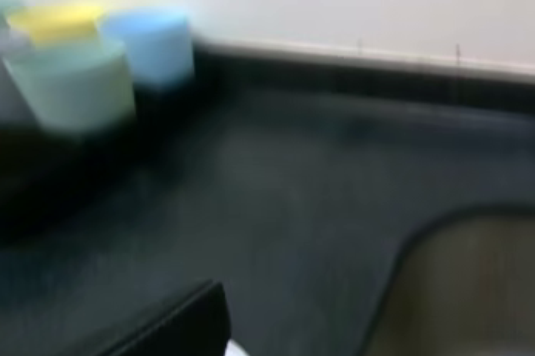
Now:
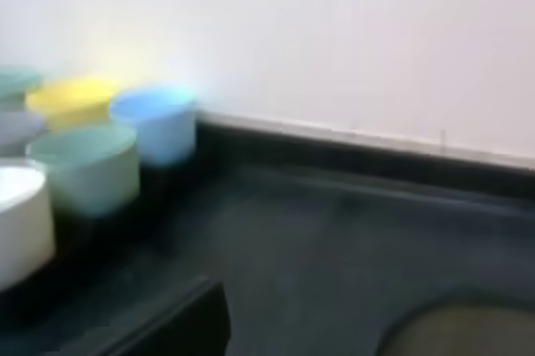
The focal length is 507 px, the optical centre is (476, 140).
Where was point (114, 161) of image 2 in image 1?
[101, 73]
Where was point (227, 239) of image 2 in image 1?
[231, 161]
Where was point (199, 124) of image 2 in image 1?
[197, 49]
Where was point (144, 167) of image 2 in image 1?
[138, 89]
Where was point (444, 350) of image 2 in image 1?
[471, 261]
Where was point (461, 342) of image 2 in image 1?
[489, 253]
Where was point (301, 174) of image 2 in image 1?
[308, 99]
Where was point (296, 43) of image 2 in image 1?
out of view
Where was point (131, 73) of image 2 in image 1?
out of view
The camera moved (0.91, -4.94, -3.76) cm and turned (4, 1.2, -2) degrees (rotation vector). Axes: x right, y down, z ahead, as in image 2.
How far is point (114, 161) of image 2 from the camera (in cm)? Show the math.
Match in image 1: (101, 73)
Lens distortion: small
Corrected for the turn = (101, 73) rotated by (-4, -1.2, 2) degrees = (89, 95)
Disparity in y = 95 − 161 = -66 px
Pixels from centre = 95 − 140 = -45 px
Depth = (focal length × move down − pixels from centre × move ahead) ÷ disparity = (507 × (-4.94) − (-45) × (-3.76)) ÷ (-66) = (-2504.58 − 169.2) ÷ (-66) = -2673.78 ÷ (-66) = 40.5 cm
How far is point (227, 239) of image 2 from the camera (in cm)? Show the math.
Match in image 1: (231, 161)
Lens distortion: small
Corrected for the turn = (231, 161) rotated by (-4, -1.2, 2) degrees = (215, 188)
Disparity in y = 188 − 239 = -51 px
Pixels from centre = 188 − 140 = 48 px
Depth = (focal length × move down − pixels from centre × move ahead) ÷ disparity = (507 × (-4.94) − 48 × (-3.76)) ÷ (-51) = (-2504.58 − (-180.48)) ÷ (-51) = -2324.1 ÷ (-51) = 45.6 cm
